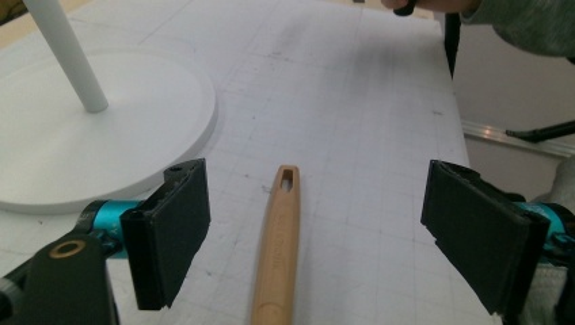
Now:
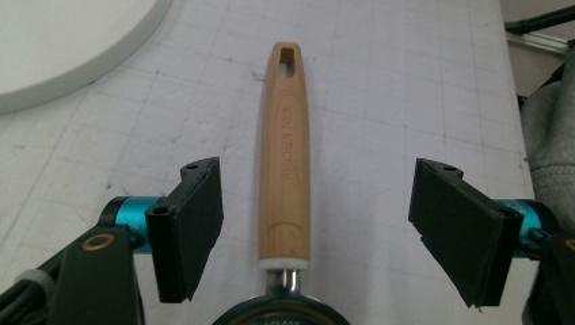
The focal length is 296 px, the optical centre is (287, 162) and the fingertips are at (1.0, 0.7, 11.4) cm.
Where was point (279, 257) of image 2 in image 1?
out of view
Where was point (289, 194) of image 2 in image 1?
[277, 281]
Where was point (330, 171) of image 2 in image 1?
[315, 265]
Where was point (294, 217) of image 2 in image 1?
[279, 299]
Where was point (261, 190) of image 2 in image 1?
[257, 277]
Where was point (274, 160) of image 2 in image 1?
[269, 254]
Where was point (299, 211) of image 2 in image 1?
[283, 296]
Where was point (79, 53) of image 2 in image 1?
[144, 170]
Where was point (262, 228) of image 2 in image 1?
[254, 307]
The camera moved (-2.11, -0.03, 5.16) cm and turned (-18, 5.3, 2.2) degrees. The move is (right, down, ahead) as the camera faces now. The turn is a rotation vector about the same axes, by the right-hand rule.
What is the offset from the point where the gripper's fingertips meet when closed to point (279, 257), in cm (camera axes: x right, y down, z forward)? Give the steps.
Same point in image 1: out of view, so can't triangulate
Estimated depth ≈ 11.4 cm
Right of the camera = (x - centre x) * depth / focal length = (279 - 287) * 11.4 / 296 = -0.3 cm
Down from the camera = (y - centre y) * depth / focal length = (257 - 162) * 11.4 / 296 = 3.7 cm
From the fingertips = (right, down, depth) - fingertips = (-0.3, 3.7, 11.4) - (1.0, 0.7, 11.4) = (-1.3, 3.0, 0.0) cm
Between the fingers? no
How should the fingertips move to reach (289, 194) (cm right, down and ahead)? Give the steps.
Same point in image 1: (277, 281)
Lens distortion: small
With the camera's turn undone = (277, 281) rotated by (18, -5.3, -2.2) degrees = (253, 183)
Parallax in x = 253 - 289 = -36 px
Pixels from centre = 253 - 287 = -34 px
Depth = (focal length * move right - pixels from centre * move ahead) / parallax = (296 * (-2.11) - (-34) * 5.16) / (-36) = (-624.56 - (-175.44)) / (-36) = -449.12 / (-36) = 12.5 cm
Right of the camera = (x - centre x) * depth / focal length = (289 - 287) * 12.5 / 296 = 0.1 cm
Down from the camera = (y - centre y) * depth / focal length = (194 - 162) * 12.5 / 296 = 1.4 cm
From the fingertips = (right, down, depth) - fingertips = (0.1, 1.4, 12.5) - (1.0, 0.7, 11.4) = (-0.9, 0.7, 1.1) cm
Between the fingers? maybe
